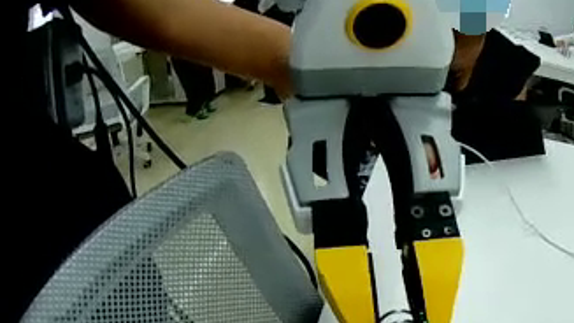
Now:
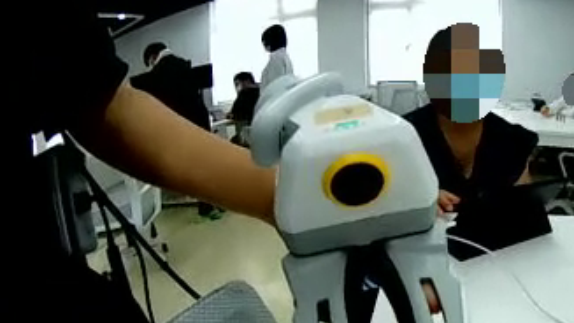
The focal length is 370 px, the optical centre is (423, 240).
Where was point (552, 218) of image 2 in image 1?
[546, 141]
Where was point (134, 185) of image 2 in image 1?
[125, 80]
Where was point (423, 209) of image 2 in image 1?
[436, 70]
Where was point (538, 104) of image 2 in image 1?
[544, 37]
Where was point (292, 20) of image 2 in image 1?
out of view
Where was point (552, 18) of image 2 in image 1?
out of view
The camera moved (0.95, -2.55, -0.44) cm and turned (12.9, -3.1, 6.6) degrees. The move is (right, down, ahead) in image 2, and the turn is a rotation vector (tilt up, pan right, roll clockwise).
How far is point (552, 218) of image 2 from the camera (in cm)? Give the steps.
In image 1: (546, 141)
Lens distortion: too large to triangulate
Depth ≈ 76.7 cm
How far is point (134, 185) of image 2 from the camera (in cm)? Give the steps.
In image 1: (125, 80)
Lens distortion: too large to triangulate
Depth ≈ 165.0 cm
